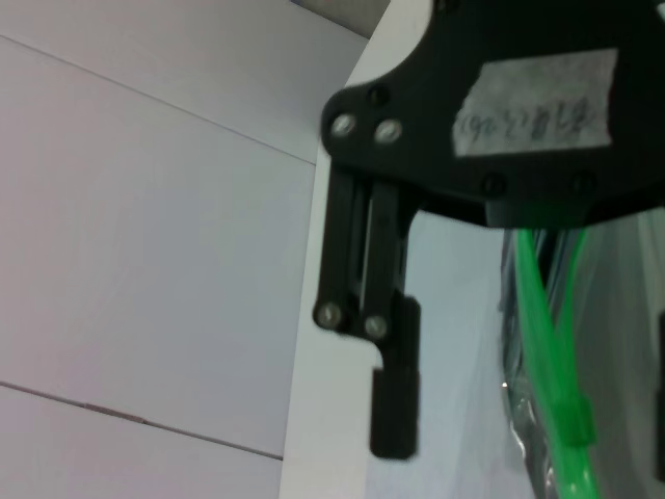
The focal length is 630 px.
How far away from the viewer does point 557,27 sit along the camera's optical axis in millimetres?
118

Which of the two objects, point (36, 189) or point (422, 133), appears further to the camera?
point (36, 189)

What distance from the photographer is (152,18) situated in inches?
32.48

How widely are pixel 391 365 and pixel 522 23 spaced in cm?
7.3

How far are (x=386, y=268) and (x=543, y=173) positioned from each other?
0.120 feet

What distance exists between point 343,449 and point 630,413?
9.42 inches

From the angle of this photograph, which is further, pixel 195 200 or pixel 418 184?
pixel 195 200

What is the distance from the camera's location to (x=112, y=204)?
61.8 centimetres

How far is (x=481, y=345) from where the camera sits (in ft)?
1.01

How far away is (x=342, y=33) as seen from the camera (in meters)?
1.05

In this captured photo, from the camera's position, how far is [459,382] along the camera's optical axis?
0.31m

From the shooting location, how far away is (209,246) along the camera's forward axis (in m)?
0.64

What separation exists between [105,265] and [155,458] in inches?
7.14

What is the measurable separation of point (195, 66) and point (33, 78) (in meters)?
0.21

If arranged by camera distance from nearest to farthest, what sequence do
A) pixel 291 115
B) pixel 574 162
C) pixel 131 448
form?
pixel 574 162 → pixel 131 448 → pixel 291 115

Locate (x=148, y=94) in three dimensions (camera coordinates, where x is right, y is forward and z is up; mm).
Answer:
(-206, 738, 183)

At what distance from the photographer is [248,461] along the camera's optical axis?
0.52 meters

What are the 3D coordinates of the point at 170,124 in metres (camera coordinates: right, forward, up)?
(-0.177, 0.726, 0.146)

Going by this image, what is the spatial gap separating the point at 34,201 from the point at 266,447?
0.30 m

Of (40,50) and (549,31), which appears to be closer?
(549,31)

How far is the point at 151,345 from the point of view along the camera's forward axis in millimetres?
545

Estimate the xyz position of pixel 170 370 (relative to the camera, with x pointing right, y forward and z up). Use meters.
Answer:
(-0.131, 0.539, -0.100)

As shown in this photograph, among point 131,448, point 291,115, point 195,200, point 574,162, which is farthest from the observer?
point 291,115
